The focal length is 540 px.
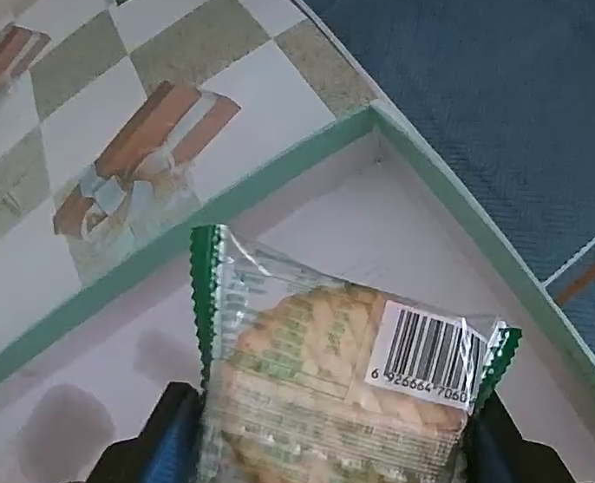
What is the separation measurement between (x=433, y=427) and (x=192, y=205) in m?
0.150

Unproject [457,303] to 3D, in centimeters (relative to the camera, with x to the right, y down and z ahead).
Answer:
(5.3, 2.1, 17.0)

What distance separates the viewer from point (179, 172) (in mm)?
230

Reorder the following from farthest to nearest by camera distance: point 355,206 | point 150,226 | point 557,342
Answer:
1. point 150,226
2. point 355,206
3. point 557,342

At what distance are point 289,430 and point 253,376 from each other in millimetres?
13

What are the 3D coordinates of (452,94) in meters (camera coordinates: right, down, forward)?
(0.063, -0.060, 0.206)

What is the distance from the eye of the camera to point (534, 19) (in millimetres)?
209

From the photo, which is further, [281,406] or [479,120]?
[479,120]

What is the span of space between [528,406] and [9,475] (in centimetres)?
21.1

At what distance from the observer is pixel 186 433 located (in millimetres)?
100

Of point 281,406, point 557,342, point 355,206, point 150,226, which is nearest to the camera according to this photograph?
point 281,406

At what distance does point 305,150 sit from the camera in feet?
0.600

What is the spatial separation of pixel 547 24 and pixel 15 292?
279 millimetres

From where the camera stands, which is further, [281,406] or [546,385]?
[546,385]

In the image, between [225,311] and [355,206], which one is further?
[355,206]

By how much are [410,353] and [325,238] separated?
94 millimetres

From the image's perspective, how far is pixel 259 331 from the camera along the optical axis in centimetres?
11.0

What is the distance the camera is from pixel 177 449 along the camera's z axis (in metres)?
0.095

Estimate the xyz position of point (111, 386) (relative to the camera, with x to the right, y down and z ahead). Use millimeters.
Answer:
(-74, 57, 197)

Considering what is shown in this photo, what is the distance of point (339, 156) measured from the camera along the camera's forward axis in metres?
0.188

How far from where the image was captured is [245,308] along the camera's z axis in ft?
0.371

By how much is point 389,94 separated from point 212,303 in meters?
0.136

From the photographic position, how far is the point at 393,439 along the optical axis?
100 mm
